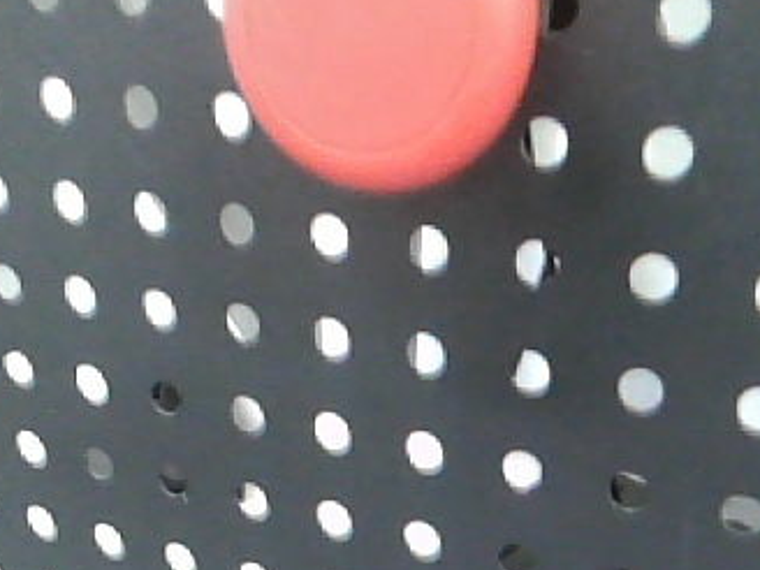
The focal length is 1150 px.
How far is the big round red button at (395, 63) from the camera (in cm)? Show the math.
Actual size ≈ 3.8 cm
Opposite edges: (232, 63), (531, 63)
Size in the image = 531 − 232 = 299 px
Depth = focal length × actual size ÷ size in the image = 1150 × 3.8 ÷ 299 = 14.6 cm
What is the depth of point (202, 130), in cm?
18.3
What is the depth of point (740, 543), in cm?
17.1
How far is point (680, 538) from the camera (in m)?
0.17
